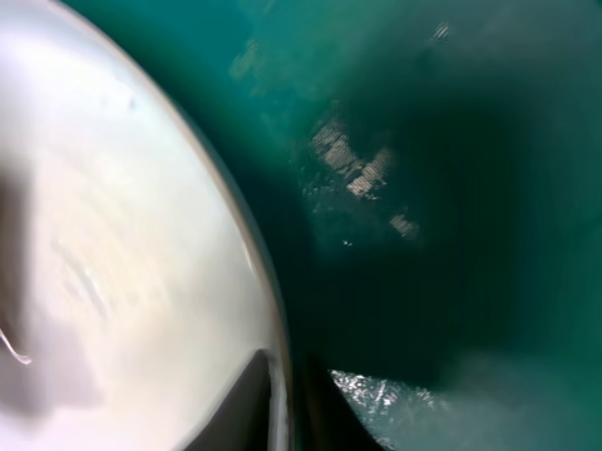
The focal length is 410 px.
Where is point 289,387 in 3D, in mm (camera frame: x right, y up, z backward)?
(-3, -41, -102)

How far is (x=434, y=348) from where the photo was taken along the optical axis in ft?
0.306

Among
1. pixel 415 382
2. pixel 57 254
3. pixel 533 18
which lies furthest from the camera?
pixel 57 254

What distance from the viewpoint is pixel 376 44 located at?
0.083 metres

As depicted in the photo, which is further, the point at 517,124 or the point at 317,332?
the point at 317,332

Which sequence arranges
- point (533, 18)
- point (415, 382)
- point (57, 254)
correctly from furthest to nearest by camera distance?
1. point (57, 254)
2. point (415, 382)
3. point (533, 18)

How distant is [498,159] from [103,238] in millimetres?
100

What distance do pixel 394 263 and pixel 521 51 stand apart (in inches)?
1.89

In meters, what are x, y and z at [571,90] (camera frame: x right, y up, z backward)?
(0.049, 0.025, -0.076)

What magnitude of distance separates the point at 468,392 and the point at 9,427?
152 millimetres

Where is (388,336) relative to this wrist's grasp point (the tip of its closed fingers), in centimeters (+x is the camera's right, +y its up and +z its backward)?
(2.5, 0.9, -0.1)

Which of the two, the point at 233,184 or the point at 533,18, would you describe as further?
the point at 233,184

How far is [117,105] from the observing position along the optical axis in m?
0.100

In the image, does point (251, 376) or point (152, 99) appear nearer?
point (251, 376)

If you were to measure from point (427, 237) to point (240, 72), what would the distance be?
0.056m

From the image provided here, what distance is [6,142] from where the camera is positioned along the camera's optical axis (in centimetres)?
11.3

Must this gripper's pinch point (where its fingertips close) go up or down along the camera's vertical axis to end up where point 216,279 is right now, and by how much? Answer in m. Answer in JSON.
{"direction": "up", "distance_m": 0.021}

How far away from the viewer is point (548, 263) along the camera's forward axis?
83 mm

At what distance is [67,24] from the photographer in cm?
10.0

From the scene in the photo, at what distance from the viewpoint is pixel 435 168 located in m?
0.085

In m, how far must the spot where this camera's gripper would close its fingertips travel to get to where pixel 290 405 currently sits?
0.012

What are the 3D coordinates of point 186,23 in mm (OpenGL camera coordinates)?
(-27, 48, -94)

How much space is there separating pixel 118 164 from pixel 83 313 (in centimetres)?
4.9

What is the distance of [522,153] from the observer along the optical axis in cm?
8.0

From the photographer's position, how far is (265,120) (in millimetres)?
94

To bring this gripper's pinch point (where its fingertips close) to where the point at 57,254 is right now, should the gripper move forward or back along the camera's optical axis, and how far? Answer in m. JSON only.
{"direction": "forward", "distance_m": 0.022}

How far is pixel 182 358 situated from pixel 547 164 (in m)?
0.098
